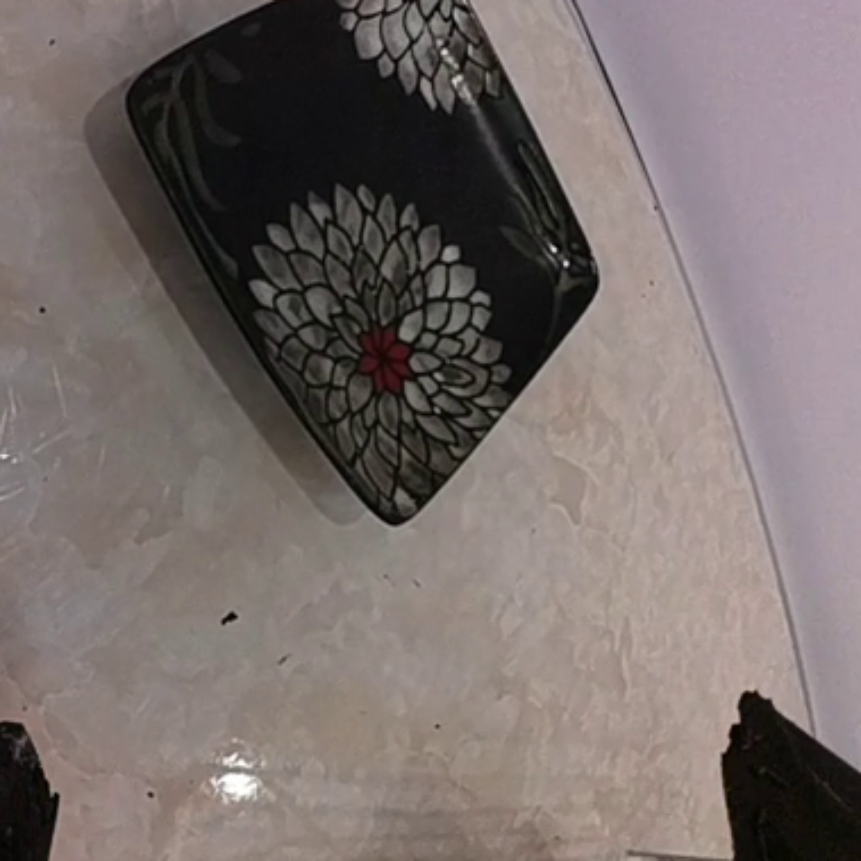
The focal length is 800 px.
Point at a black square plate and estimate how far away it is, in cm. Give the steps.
Position in the image: (341, 144)
Edges: (268, 6), (491, 425)
Size in pixels = sqrt((491 - 268)^2 + (425 - 6)^2) = 475 px
Real size ≈ 19.4 cm
Distance = focal length * real size / size in pixels = 800 * 19.4 / 475 = 32.7 cm
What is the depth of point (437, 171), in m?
0.35
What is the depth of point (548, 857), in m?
0.39
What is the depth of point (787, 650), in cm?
62.1
